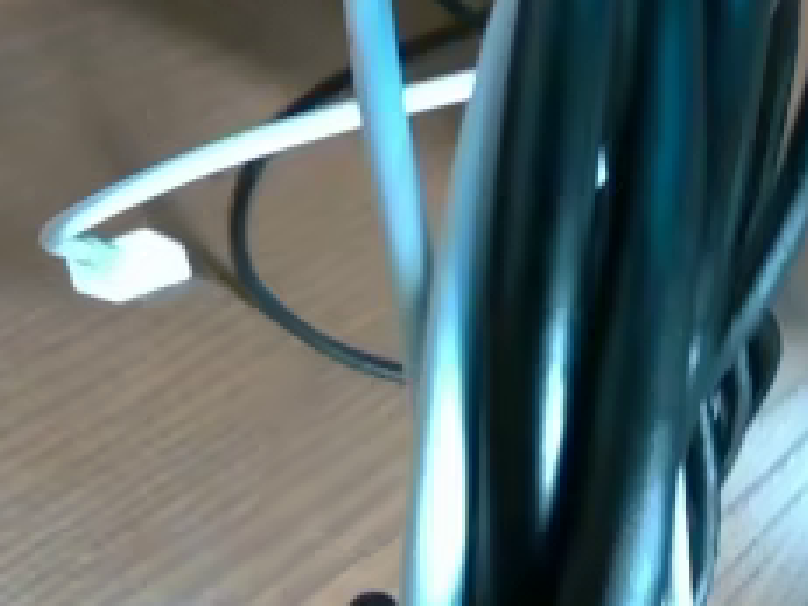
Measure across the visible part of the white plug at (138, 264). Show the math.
Actual size ≈ 2.9 cm
Endpoints: (73, 273), (187, 259)
Size in the image = √((187 − 73)² + (273 − 259)²) = 115 px
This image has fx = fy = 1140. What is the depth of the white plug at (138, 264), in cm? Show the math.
Depth = focal length × actual size / size in the image = 1140 × 2.9 / 115 = 28.7 cm
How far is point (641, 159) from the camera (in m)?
0.064
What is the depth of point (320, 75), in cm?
33.8
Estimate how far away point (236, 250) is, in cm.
30.7
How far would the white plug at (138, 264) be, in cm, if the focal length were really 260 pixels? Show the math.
Depth = focal length × actual size / size in the image = 260 × 2.9 / 115 = 6.6 cm
